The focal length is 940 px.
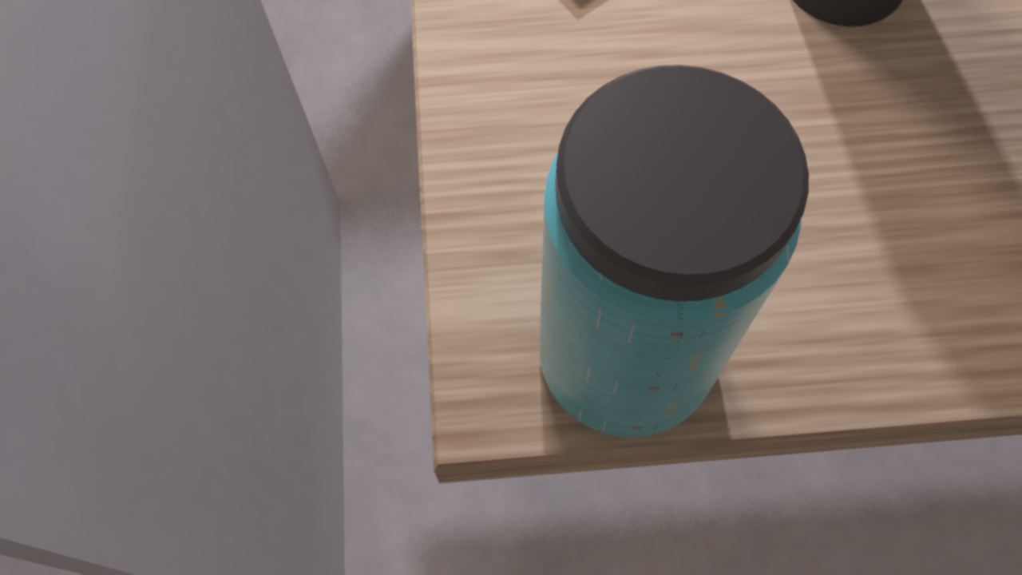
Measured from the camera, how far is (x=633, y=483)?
44.63 inches

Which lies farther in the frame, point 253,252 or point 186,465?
point 253,252

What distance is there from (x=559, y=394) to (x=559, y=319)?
0.072 m

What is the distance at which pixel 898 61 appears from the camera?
43.7cm

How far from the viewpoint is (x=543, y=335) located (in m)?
0.340

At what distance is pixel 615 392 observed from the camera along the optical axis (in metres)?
0.315

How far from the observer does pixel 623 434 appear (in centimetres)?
36.3

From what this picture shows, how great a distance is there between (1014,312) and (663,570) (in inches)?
30.50

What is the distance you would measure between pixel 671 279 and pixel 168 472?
16.62 inches

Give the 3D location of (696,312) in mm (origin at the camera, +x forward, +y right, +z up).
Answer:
(247, 49, -7)

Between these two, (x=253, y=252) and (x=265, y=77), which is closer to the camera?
(x=253, y=252)

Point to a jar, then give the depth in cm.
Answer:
(662, 242), 23.5 cm

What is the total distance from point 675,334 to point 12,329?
11.32 inches

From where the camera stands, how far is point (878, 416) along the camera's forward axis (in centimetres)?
37.3

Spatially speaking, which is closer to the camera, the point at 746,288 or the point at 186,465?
the point at 746,288

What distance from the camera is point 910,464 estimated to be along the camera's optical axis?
1137mm

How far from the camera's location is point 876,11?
437mm

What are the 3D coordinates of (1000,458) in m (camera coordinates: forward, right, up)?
(1.138, 0.590, -0.207)
